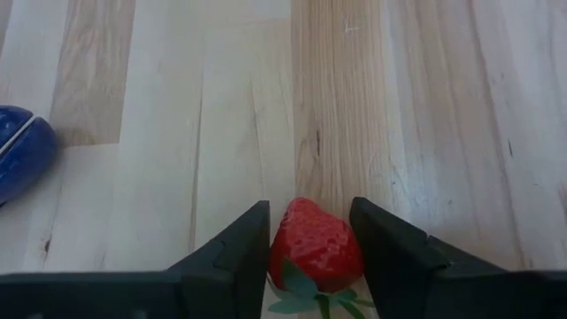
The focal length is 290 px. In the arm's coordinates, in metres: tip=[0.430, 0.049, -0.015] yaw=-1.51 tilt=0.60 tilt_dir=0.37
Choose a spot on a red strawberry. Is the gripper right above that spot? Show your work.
Red strawberry: at (314, 244)
Spot straight below the gripper: (312, 209)
Offset right in the picture ~ 0.003 m
Offset up in the picture ~ -0.010 m
Picture right, in the arm's axes = (cos(yaw), sin(yaw)) = (cos(-1.51), sin(-1.51)) = (0.061, -0.998)
Picture up, in the arm's axes = (-sin(yaw), cos(yaw)) = (0.998, 0.061)
Move = offset right * picture right + offset up * picture up = 0.003 * (0.061, -0.998) + (-0.010) * (0.998, 0.061) = (-0.010, -0.004) m
Goal = tip + move = (0.430, 0.049) + (-0.010, -0.004) = (0.420, 0.045) m
Distance to move = sqrt((-0.010)**2 + (-0.004)**2) = 0.011 m
Lined up (within 0.02 m)? 0.011 < 0.02, so yes
